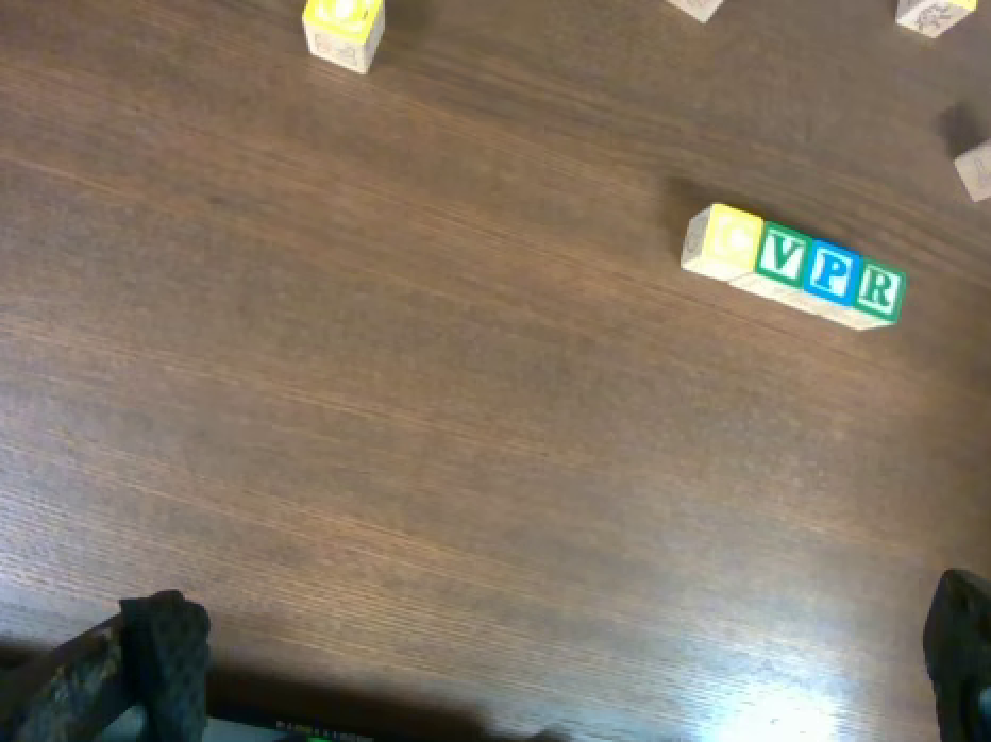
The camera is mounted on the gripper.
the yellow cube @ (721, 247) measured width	1.5in
